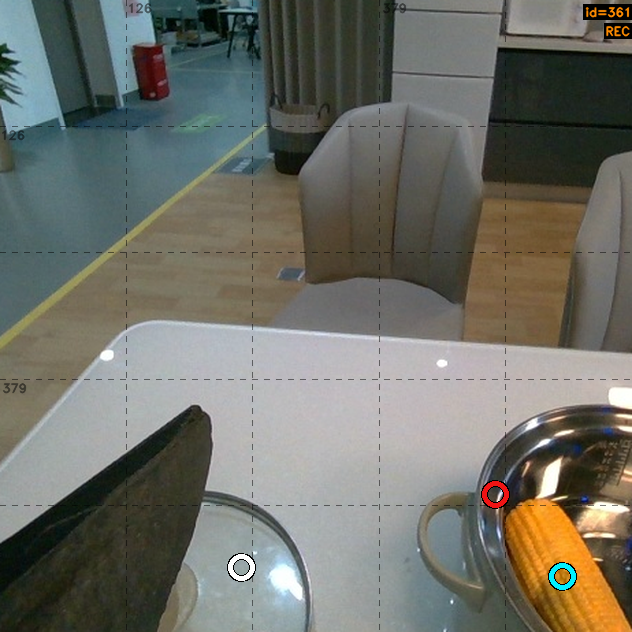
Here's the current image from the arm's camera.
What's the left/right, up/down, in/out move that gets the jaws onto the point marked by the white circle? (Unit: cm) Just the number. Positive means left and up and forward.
(12.6, -33.8, 21.0)
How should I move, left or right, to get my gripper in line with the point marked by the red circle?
right
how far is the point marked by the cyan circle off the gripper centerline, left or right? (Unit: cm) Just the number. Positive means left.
-10.4
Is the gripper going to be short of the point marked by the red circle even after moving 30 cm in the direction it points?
No
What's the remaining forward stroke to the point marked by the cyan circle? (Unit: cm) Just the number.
13.4
